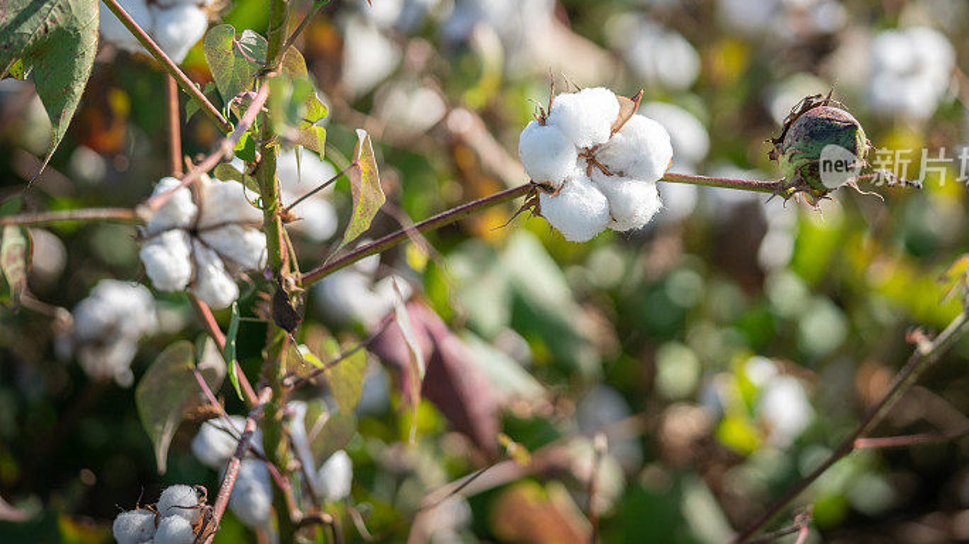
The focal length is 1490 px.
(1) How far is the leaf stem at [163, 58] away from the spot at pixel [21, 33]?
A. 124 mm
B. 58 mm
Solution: B
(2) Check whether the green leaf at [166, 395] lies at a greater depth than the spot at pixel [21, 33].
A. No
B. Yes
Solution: B
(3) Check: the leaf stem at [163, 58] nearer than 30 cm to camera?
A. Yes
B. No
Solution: B
